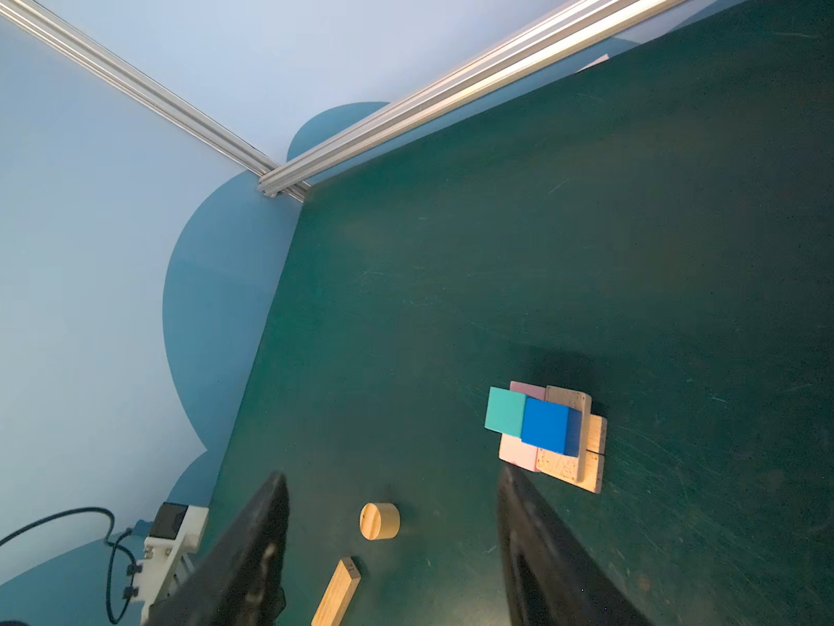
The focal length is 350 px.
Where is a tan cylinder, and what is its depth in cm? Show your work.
Position in the image: (381, 516)
Opposite edges: (359, 521), (400, 521)
Size in pixels = 400 - 359 = 41 px
Real size ~ 4.1 cm
Depth = focal length * real size / size in pixels = 350 * 4.1 / 41 = 35.0 cm
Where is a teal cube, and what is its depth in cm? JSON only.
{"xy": [506, 402], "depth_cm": 27.0}
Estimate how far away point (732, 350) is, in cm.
23.4
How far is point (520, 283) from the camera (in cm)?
35.8
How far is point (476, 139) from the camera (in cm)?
47.6
